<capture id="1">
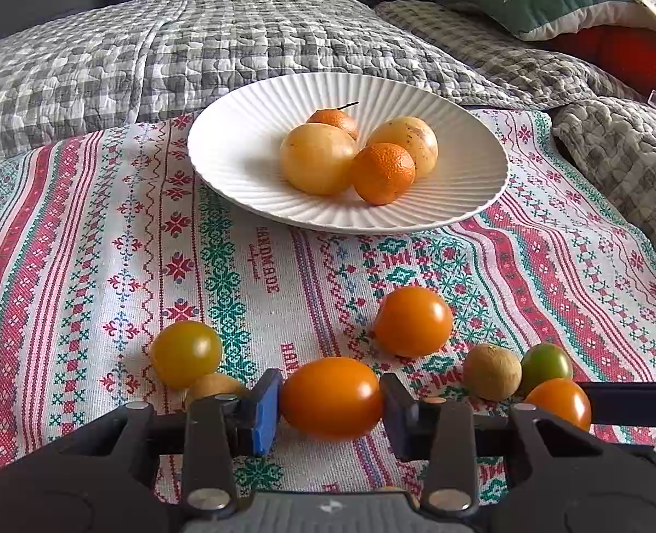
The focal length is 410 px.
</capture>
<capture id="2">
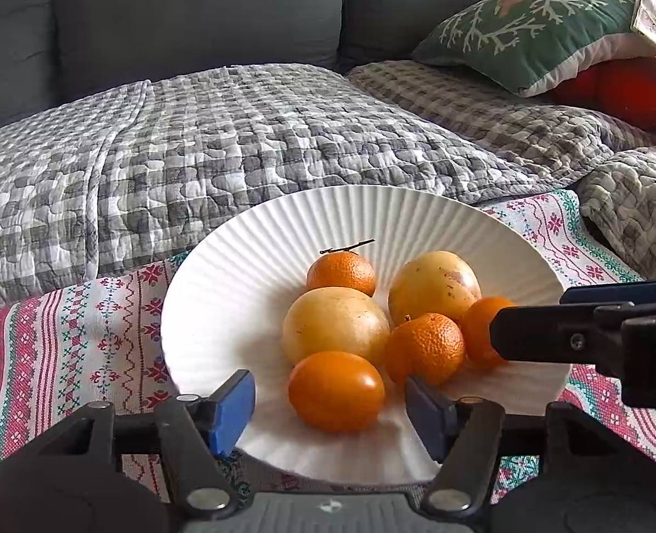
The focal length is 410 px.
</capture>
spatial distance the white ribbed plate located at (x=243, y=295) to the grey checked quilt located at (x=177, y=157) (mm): 150
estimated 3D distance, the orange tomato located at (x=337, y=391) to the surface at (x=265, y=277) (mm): 109
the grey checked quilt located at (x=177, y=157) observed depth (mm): 307
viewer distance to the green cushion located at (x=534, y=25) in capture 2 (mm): 395
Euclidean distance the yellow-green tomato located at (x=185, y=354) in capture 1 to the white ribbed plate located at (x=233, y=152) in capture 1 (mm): 149
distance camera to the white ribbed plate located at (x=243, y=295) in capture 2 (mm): 228
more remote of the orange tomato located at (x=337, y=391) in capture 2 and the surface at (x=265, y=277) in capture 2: surface at (x=265, y=277) in capture 2
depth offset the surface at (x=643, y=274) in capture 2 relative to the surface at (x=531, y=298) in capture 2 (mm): 70
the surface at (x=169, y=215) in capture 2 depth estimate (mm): 281
